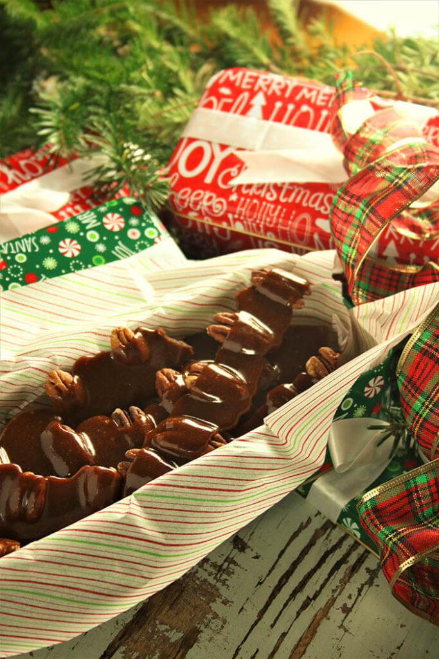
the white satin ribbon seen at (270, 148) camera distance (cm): 57.3
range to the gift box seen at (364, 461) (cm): 47.1
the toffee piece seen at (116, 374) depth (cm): 42.9
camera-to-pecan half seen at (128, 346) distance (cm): 42.9
